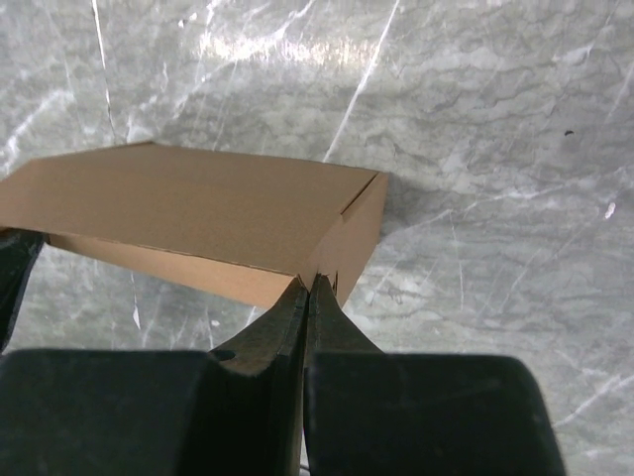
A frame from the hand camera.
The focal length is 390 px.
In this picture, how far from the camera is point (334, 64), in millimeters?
230 mm
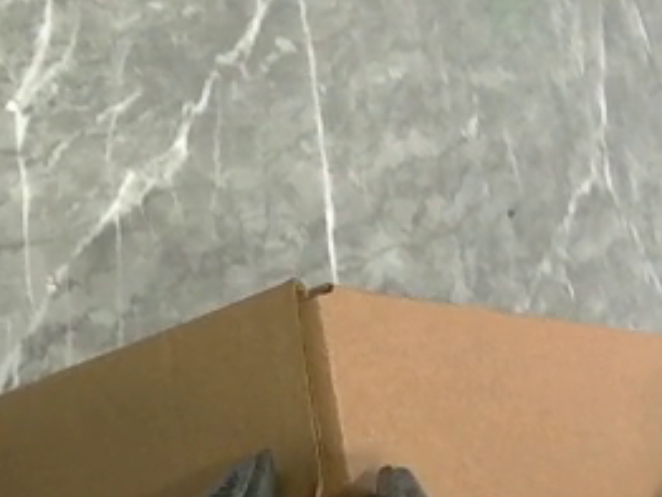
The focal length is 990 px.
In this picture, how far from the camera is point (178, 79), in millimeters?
280 mm
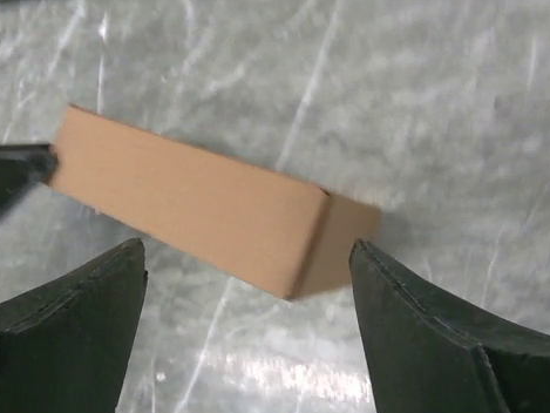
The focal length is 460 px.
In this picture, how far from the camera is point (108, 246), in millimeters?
371 mm
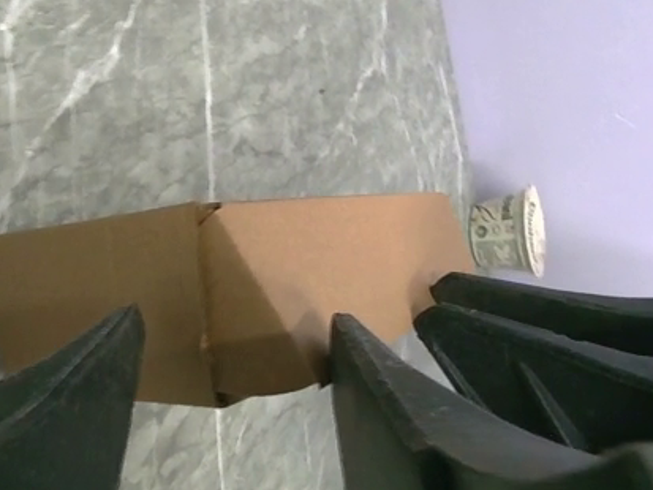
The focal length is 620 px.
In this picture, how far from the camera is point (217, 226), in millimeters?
148 mm
